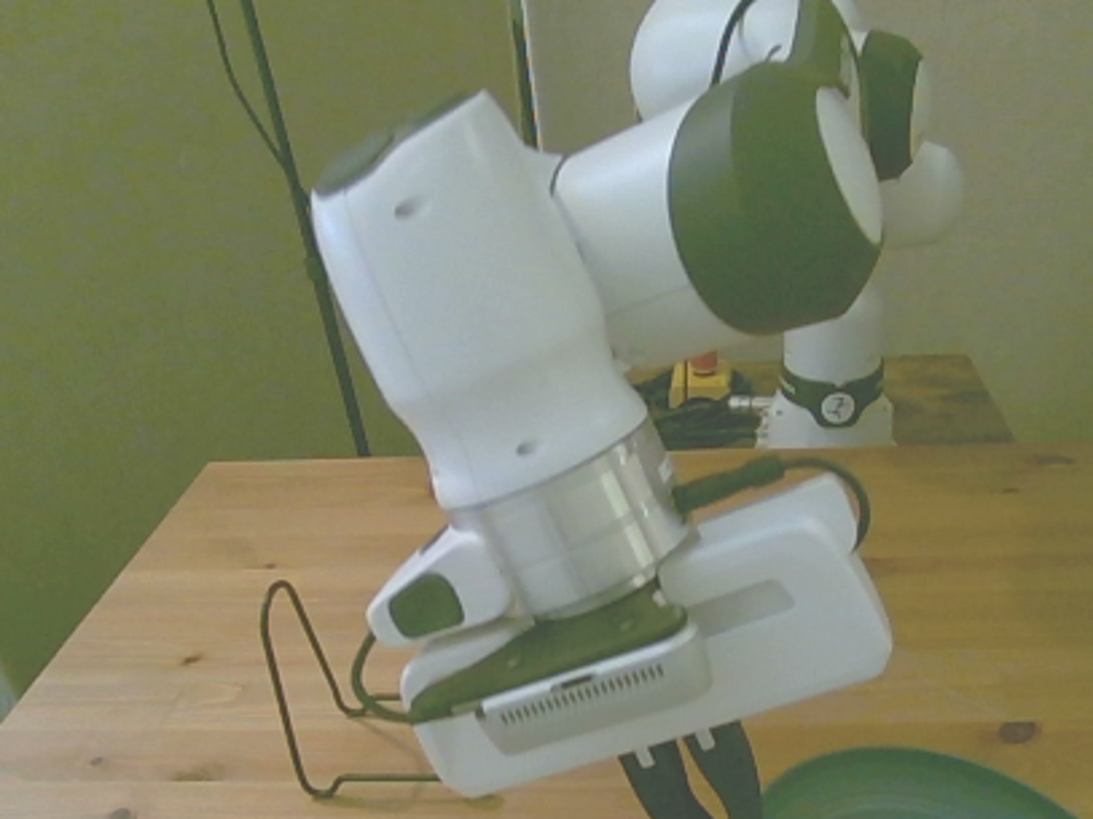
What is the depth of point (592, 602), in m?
0.396
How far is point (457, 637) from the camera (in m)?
0.414
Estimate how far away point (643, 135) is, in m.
0.406
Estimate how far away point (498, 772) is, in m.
0.448
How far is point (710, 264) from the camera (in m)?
0.386
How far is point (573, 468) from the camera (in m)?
0.375
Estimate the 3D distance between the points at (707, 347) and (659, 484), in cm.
7.1
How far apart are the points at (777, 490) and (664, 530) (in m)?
0.046
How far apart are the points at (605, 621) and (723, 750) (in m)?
0.082
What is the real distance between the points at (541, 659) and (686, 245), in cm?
17.2
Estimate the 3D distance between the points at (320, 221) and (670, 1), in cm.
30.2
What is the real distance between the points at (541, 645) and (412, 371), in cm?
12.5
